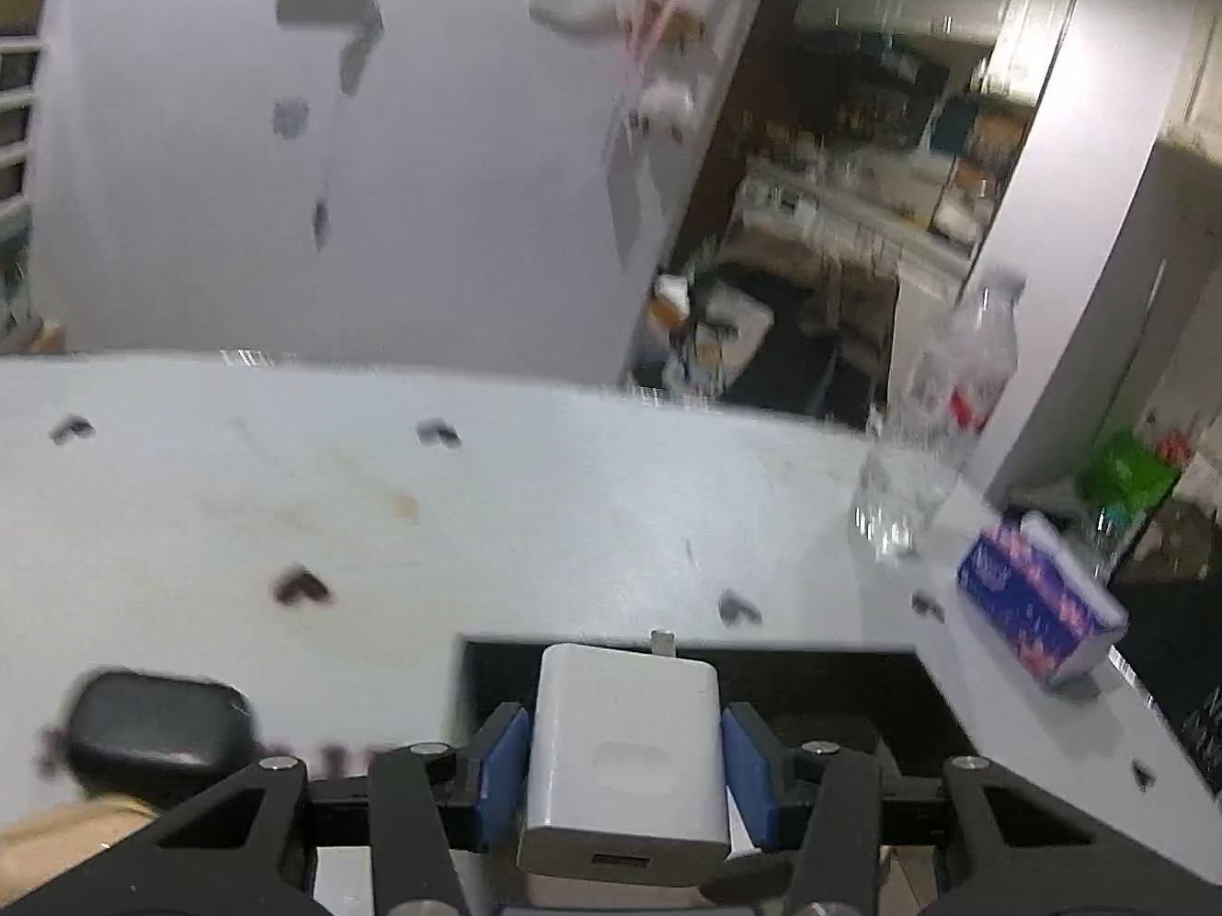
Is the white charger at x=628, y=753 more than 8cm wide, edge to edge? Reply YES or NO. NO.
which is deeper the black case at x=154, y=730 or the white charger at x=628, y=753 black case
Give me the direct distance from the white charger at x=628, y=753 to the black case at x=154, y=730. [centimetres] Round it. 17
